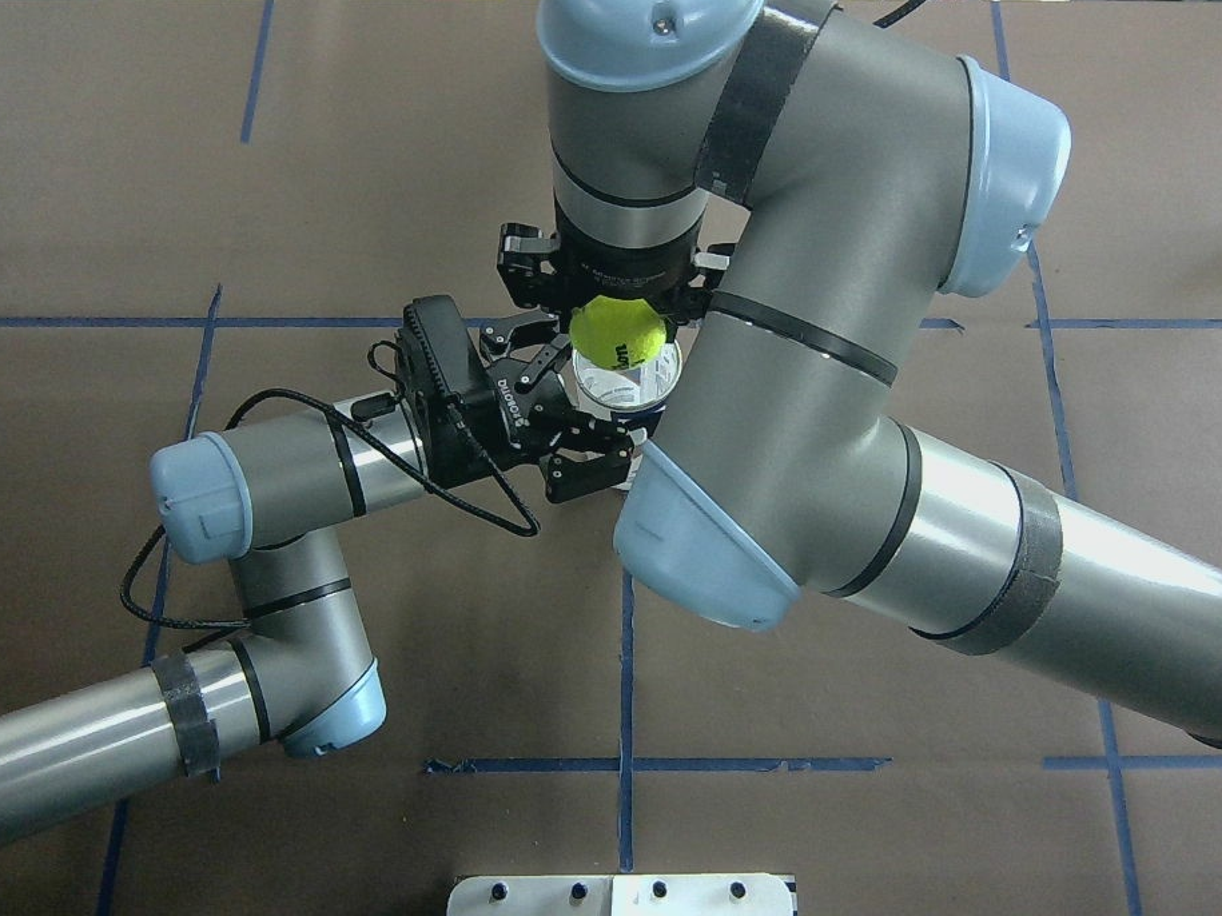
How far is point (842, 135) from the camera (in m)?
0.318
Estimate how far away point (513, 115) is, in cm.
98.1
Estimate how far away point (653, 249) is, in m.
0.454
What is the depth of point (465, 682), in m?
0.778
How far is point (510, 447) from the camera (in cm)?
61.5
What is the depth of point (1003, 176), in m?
0.313
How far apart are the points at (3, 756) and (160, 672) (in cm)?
9.2
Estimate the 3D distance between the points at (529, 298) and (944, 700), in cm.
49.0
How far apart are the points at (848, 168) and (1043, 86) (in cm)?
81.3
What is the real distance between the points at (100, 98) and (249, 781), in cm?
72.3
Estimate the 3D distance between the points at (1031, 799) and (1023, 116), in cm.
61.9
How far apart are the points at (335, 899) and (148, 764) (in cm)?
21.4
